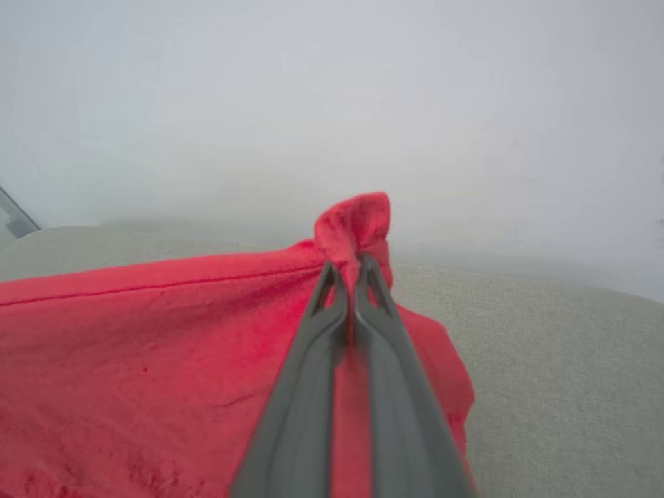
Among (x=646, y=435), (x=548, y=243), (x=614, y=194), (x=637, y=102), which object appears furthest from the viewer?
(x=548, y=243)

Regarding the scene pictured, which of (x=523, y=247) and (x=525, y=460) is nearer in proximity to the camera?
(x=525, y=460)

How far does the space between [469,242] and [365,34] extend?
354 millimetres

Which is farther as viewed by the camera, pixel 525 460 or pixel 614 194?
pixel 614 194

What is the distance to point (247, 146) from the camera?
564 mm

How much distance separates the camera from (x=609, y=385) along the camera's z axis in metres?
0.308

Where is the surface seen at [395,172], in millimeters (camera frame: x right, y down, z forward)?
(98, -118, 515)

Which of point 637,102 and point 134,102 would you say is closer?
point 637,102

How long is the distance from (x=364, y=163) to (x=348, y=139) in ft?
0.145

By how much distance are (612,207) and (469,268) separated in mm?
233

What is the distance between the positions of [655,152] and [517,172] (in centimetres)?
15.8

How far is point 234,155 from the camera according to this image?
0.582 metres

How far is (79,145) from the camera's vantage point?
68.6 centimetres

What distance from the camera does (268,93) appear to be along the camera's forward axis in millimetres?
488

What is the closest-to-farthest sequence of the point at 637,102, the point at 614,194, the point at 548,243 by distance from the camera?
the point at 637,102, the point at 614,194, the point at 548,243

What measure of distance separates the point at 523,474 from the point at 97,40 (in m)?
0.763

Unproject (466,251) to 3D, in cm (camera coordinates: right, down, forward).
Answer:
(23.5, 0.4, 57.9)

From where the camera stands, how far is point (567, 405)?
0.299 m

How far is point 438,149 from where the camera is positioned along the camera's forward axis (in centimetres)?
47.0

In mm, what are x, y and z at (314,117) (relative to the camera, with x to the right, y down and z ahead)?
(-26, -192, 492)

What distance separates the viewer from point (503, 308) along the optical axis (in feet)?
1.275

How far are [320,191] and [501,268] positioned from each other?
0.345 metres

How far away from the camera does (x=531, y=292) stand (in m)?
0.404
